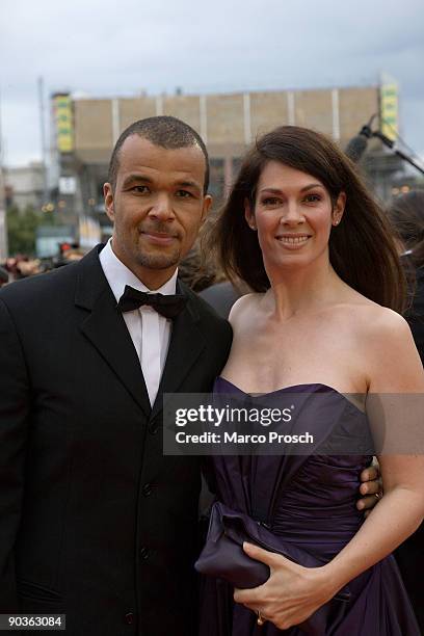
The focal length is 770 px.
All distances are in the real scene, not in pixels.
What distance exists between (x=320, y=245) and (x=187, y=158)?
0.55 meters

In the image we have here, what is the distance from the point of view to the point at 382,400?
2.38 metres

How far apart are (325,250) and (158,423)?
34.9 inches

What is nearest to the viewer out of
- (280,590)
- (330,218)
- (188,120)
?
(280,590)

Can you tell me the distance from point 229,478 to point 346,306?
70 centimetres

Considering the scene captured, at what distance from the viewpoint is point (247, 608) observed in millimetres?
2439

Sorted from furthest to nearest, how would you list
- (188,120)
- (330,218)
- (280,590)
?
(188,120) > (330,218) > (280,590)

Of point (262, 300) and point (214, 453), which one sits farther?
point (262, 300)

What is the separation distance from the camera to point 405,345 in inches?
93.3

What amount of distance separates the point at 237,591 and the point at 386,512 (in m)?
0.50

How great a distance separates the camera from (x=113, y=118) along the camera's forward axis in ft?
186

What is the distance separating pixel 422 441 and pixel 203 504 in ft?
3.30

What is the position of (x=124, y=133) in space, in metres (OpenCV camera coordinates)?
(-0.29, -0.61, 2.54)

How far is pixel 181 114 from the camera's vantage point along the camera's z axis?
5662cm

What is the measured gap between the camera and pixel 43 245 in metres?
33.2

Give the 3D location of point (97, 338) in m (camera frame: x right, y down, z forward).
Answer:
(-0.35, 0.06, 2.34)

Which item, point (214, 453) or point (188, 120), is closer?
point (214, 453)

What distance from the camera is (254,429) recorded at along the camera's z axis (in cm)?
251

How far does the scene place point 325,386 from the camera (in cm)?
242

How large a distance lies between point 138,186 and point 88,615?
1314mm

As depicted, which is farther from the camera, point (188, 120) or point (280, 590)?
point (188, 120)

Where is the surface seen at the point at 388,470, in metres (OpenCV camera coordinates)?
(0.54, 0.47, 2.38)

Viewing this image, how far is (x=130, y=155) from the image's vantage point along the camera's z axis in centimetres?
243
